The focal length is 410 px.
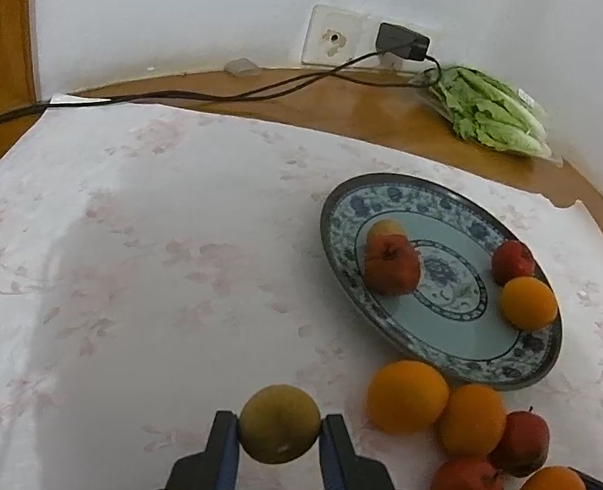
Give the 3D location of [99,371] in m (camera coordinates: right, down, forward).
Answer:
(-0.086, 0.051, 0.149)

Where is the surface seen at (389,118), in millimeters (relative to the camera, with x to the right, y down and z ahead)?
(103, -152, 453)

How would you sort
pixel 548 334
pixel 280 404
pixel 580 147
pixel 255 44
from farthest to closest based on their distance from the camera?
pixel 580 147, pixel 255 44, pixel 548 334, pixel 280 404

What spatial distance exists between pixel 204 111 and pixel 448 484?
13.68 inches

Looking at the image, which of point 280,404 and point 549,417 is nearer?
point 280,404

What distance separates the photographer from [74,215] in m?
0.214

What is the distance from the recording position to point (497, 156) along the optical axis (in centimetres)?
47.5

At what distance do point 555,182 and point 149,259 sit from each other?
0.545 meters

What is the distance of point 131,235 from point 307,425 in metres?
0.156

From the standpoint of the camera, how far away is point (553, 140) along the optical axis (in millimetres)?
630

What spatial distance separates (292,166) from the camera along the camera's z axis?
1.004 feet

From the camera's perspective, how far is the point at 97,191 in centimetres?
23.4

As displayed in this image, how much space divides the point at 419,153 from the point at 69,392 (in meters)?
0.375

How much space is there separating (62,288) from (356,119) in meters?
0.343

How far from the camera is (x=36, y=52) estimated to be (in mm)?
295

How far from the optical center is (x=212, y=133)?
0.321 metres

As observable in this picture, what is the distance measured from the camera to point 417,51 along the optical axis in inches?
19.97

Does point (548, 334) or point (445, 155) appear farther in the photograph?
point (445, 155)

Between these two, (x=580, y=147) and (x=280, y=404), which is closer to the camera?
(x=280, y=404)

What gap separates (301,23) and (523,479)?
521 millimetres

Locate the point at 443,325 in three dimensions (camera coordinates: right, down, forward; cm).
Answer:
(8.1, 4.3, 21.5)

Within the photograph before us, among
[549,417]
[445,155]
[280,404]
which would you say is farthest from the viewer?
[445,155]

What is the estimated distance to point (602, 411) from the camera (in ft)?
0.675
